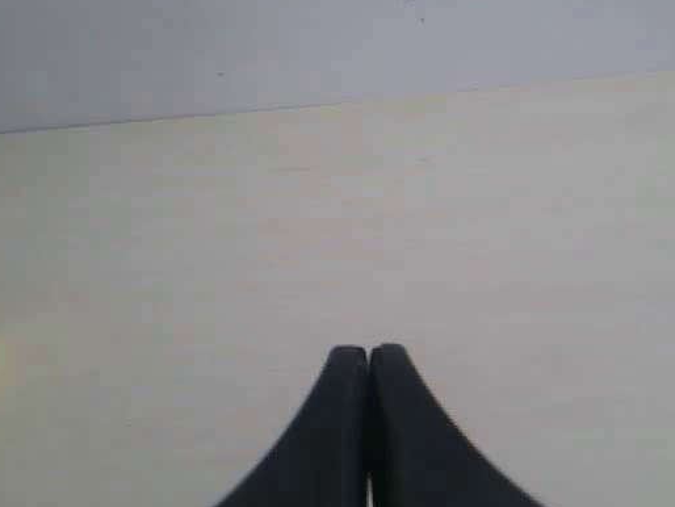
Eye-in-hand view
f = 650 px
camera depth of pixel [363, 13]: 61.8 cm
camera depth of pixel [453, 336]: 38.4 cm
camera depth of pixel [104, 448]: 35.0 cm
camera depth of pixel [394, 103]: 67.3 cm
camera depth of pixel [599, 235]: 44.9 cm
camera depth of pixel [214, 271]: 46.6 cm
